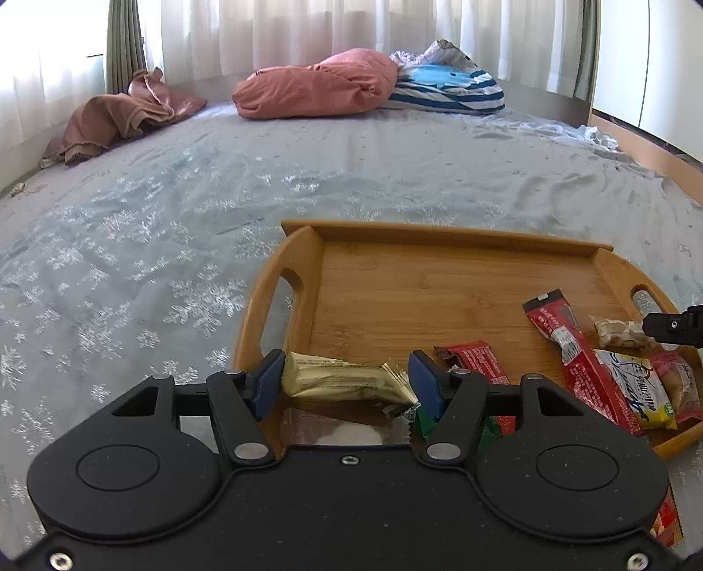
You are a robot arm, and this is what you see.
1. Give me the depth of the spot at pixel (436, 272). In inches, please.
approximately 10.7 inches
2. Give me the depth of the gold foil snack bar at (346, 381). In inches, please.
approximately 6.5 inches
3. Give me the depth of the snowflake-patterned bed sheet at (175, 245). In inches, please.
approximately 11.6 inches
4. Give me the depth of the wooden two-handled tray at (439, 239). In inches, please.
approximately 11.8 inches
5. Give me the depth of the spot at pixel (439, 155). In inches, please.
approximately 22.5 inches
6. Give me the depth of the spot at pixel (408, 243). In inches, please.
approximately 11.9 inches
